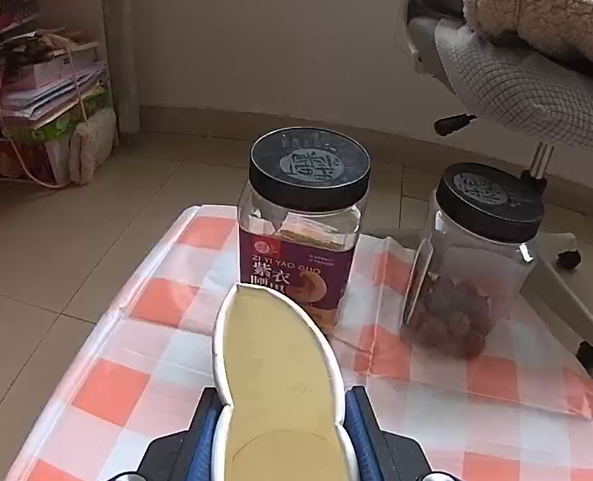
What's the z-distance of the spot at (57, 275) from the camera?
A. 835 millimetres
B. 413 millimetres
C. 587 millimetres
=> A
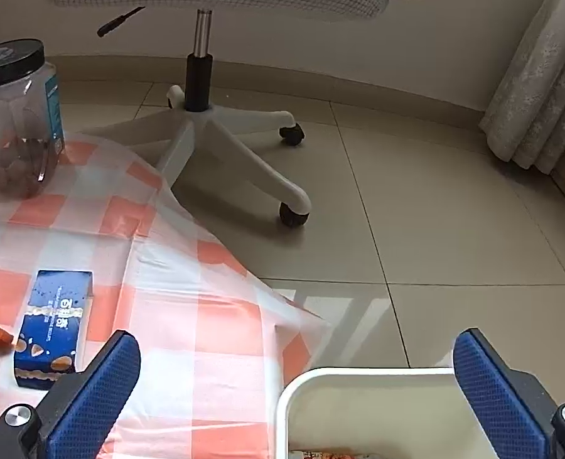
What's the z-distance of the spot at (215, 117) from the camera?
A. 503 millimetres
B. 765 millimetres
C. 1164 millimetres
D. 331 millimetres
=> B
